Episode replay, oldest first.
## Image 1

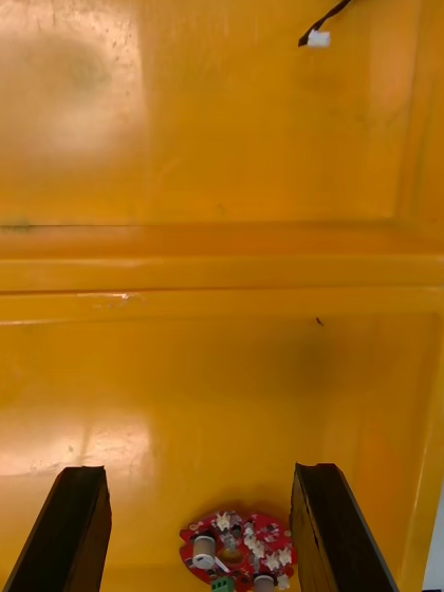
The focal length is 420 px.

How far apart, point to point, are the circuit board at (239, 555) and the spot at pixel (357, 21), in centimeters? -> 36.7 centimetres
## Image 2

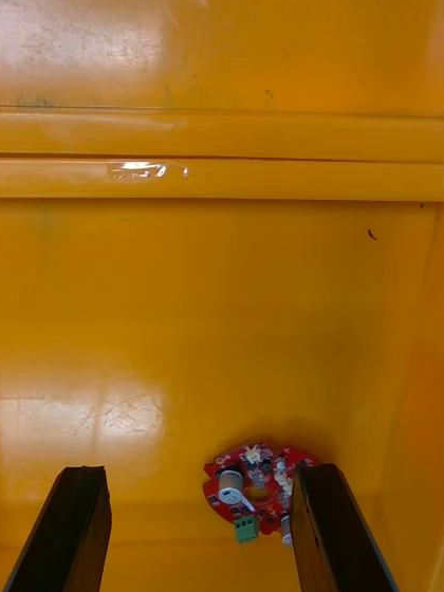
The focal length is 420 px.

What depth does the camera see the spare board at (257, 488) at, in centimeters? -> 29.6 centimetres
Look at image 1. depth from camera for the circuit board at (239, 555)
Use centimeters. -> 32.3 centimetres
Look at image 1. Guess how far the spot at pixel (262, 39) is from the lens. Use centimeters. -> 21.9 centimetres
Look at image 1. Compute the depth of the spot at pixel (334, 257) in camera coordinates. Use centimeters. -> 19.4 centimetres
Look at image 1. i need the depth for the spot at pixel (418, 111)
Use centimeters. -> 23.6 centimetres
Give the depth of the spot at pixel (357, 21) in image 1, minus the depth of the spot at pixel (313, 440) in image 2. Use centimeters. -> -7.4 centimetres
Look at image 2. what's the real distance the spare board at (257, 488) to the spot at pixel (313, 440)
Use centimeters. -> 5.2 centimetres
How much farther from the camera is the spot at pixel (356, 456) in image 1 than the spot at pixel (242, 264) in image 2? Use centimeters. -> 6.8 centimetres
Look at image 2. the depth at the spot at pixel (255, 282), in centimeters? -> 24.8 centimetres
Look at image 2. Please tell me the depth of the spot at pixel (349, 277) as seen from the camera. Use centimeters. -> 25.3 centimetres
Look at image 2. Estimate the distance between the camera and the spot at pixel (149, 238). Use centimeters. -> 23.3 centimetres
